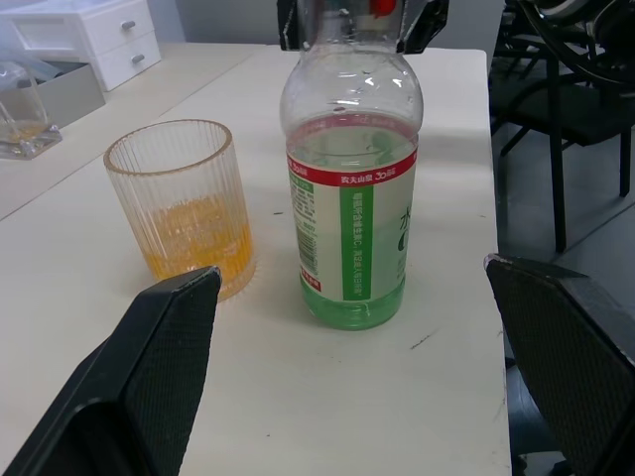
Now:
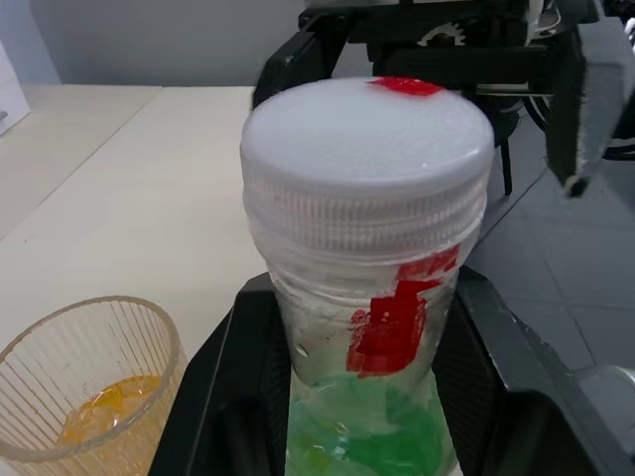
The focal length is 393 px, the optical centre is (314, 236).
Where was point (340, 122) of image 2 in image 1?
out of view
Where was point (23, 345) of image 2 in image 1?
[140, 133]
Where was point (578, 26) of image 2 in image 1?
out of view
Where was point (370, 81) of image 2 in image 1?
out of view
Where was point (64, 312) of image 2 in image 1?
[168, 122]
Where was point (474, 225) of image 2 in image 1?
out of view
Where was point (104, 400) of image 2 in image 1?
[187, 207]
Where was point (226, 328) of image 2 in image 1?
on the gripper
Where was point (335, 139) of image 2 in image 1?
out of view
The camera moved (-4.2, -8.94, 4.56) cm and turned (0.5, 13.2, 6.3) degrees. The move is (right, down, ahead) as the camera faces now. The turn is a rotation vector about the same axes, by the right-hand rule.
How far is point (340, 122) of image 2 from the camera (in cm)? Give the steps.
In image 1: out of view, so can't triangulate
Depth by eye ≈ 6.1 cm
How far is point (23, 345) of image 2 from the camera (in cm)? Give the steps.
In image 1: (140, 133)
Lens distortion: small
Corrected for the turn = (140, 133) rotated by (-0.5, -13.2, -6.3) degrees = (5, 150)
Disparity in y = 150 - 345 = -195 px
Pixels from centre = 150 - 236 = -86 px
Depth = (focal length · move down - pixels from centre · move ahead) / disparity = (393 · (-8.94) - (-86) · 4.56) / (-195) = (-3513.42 - (-392.16)) / (-195) = -3121.26 / (-195) = 16.0 cm
